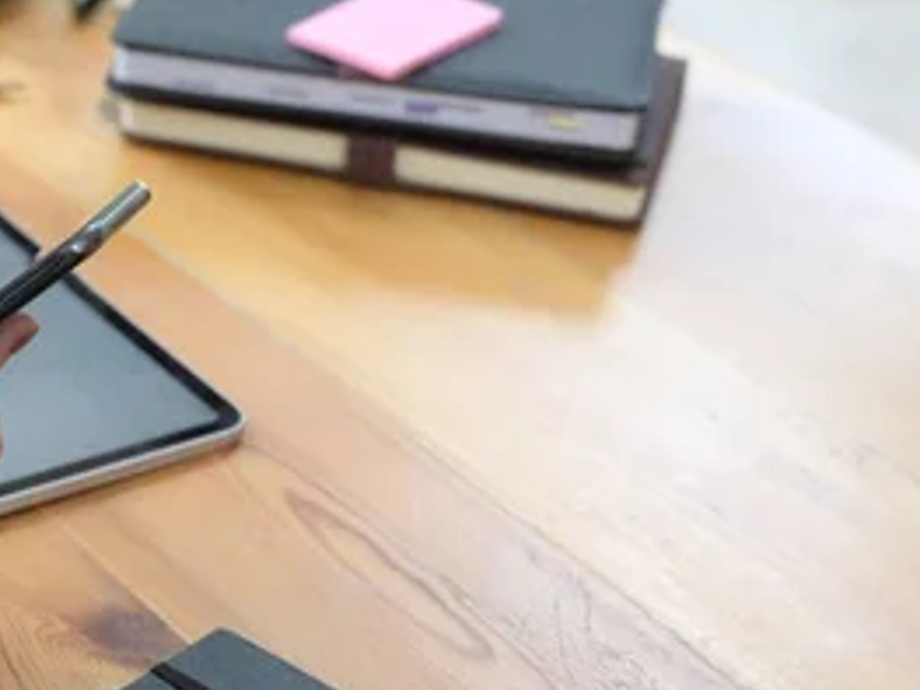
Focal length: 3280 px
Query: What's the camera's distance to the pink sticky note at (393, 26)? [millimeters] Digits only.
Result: 1223
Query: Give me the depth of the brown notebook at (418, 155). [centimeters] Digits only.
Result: 119.9
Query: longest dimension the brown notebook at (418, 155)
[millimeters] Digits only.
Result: 198
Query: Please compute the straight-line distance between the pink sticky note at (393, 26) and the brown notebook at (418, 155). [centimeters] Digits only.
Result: 5.5
